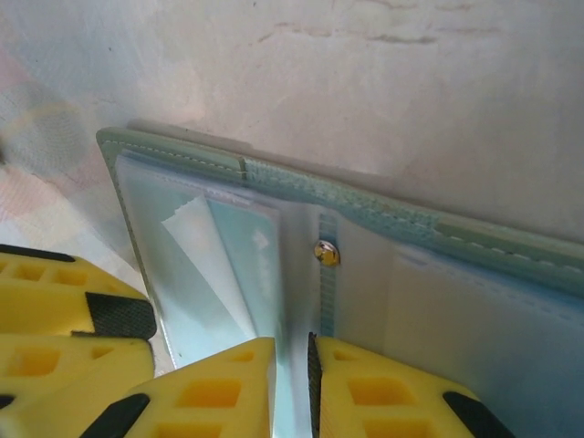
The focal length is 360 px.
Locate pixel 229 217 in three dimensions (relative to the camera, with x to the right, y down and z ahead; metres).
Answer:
(-0.014, -0.001, 0.087)

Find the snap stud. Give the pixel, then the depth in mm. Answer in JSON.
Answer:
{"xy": [322, 253], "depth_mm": 75}

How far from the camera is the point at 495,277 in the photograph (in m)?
0.058

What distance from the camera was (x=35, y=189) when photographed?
0.624ft

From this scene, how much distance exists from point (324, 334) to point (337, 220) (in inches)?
1.20

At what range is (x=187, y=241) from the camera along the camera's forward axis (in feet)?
0.334

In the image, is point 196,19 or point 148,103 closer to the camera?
point 196,19

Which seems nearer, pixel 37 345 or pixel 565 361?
pixel 565 361

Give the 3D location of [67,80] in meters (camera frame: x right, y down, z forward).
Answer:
(-0.073, -0.046, 0.117)

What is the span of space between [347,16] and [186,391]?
7.1 cm

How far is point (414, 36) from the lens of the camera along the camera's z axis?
51 millimetres

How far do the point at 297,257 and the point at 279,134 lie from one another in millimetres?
27

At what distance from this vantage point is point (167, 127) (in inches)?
3.78

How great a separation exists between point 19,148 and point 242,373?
0.175 m

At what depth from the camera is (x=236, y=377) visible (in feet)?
0.227

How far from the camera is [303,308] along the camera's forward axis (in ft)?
0.280

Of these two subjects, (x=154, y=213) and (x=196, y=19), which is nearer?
(x=196, y=19)

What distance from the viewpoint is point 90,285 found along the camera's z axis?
0.400 feet
